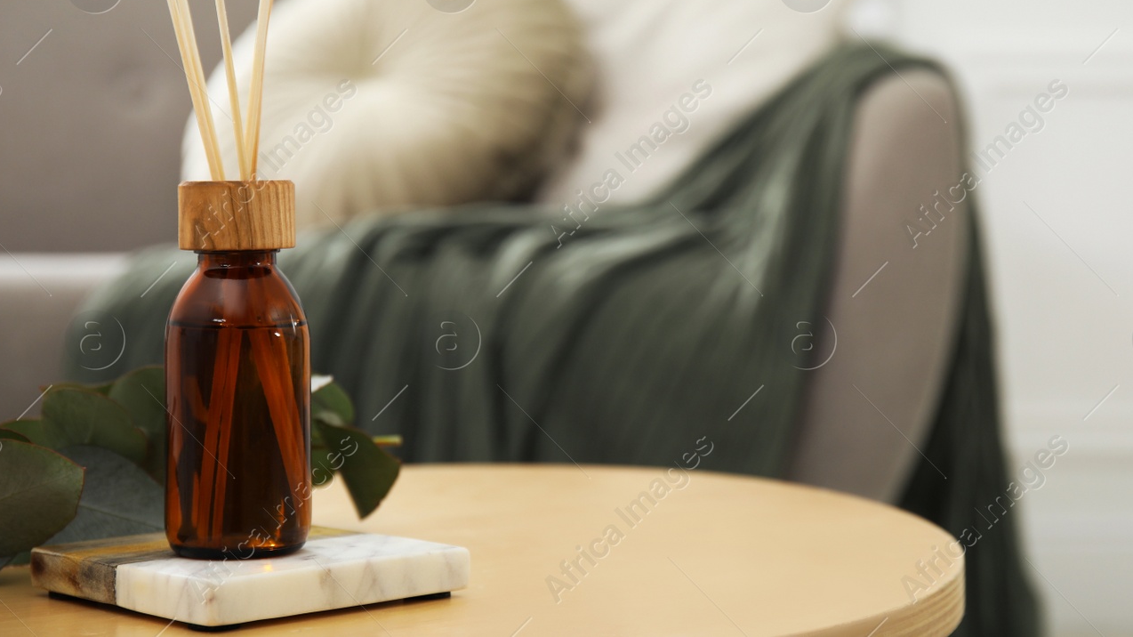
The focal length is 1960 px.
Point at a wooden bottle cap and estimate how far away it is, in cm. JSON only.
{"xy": [237, 216], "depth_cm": 67.0}
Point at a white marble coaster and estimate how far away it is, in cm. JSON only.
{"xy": [249, 580], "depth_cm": 62.7}
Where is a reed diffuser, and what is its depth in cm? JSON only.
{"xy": [229, 278], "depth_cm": 67.8}
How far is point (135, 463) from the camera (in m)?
0.73
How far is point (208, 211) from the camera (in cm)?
67.0
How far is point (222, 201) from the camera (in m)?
0.67
